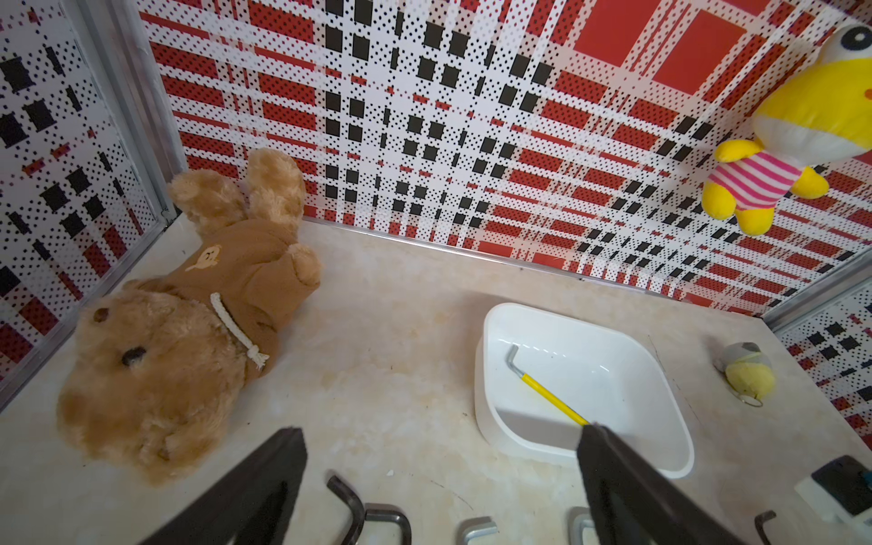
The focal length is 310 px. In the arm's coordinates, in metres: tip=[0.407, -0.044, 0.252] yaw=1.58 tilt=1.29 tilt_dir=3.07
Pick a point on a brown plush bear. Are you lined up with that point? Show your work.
Brown plush bear: at (188, 320)
Spot straight below the gripper: below the image
Error right in the image ≈ -0.167 m
Error up in the image ≈ 0.117 m
Image right, in the arm's axes = (cos(yaw), sin(yaw)) = (cos(1.58), sin(1.58)) = (-0.009, 1.000)
Image up, in the arm's axes = (-sin(yaw), cos(yaw)) = (-1.000, -0.009)
Move = error right × image right + error up × image up = -0.167 × (-0.009, 1.000) + 0.117 × (-1.000, -0.009) = (-0.115, -0.168) m
Target = tip + move = (0.407, -0.044) + (-0.115, -0.168) = (0.292, -0.212) m
Length of the move = √((-0.115)² + (-0.168)²) = 0.204 m
Lined up (within 0.02 m)? 0.204 ≥ 0.02, so no
